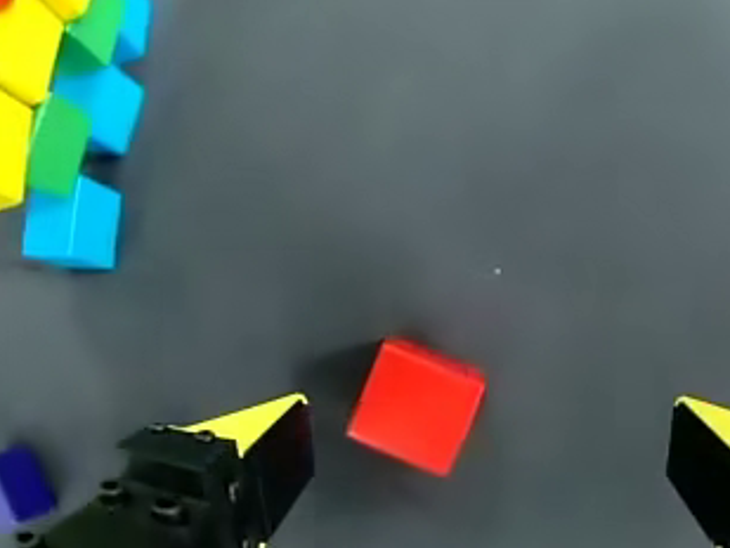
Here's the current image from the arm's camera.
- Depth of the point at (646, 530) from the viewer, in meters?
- 0.147 m
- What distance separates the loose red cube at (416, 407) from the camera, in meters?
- 0.136 m
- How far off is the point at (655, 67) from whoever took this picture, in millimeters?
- 159 mm
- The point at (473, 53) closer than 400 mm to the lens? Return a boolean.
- True
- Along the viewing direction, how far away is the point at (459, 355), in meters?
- 0.163 m
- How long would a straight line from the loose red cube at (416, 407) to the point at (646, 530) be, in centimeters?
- 10.6 cm
